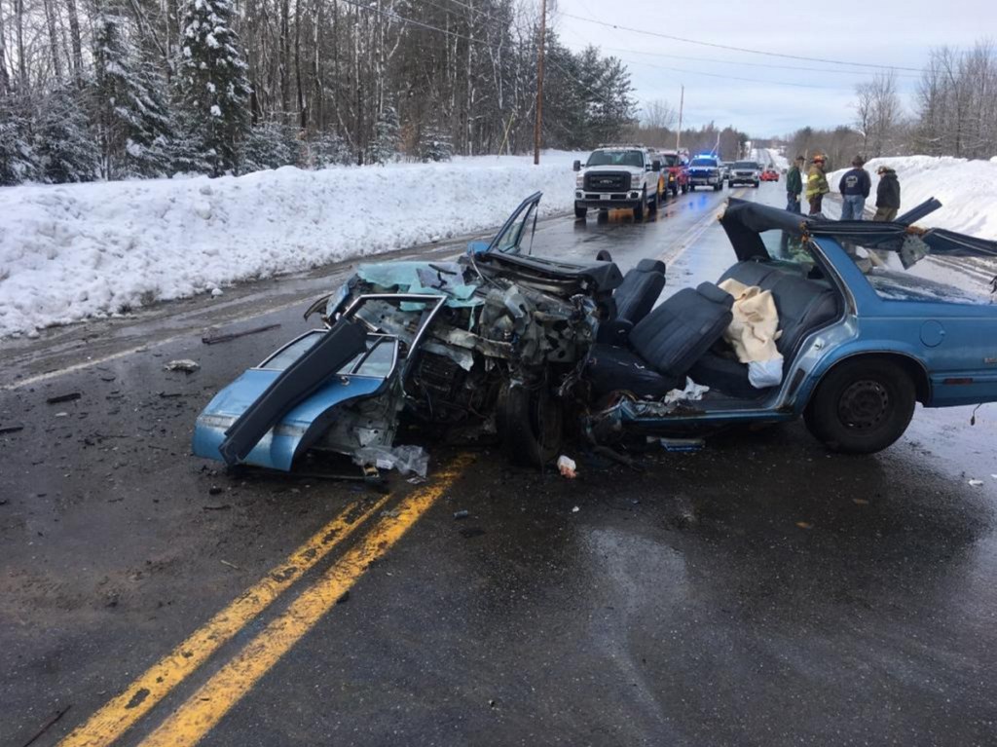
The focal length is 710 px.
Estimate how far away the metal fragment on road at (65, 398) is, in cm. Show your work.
Edges: (46, 402), (81, 395)
Actual size ≈ 28.1 cm
Size in the image = sqrt((81 - 46)^2 + (402 - 395)^2) = 36 px
Distance from the camera = focal length * actual size / size in the image = 710 * 28.1 / 36 = 554.2 cm
